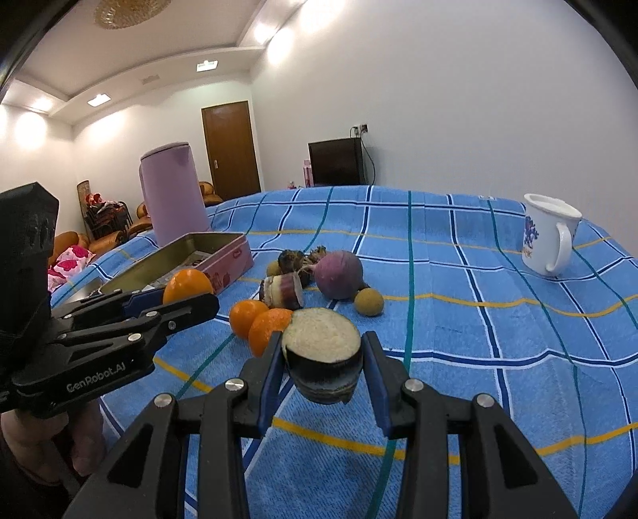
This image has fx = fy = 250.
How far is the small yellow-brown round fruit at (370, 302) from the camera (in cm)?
23.3
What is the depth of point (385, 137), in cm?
154.7
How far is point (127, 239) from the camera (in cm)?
272.3
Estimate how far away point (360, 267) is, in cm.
23.8
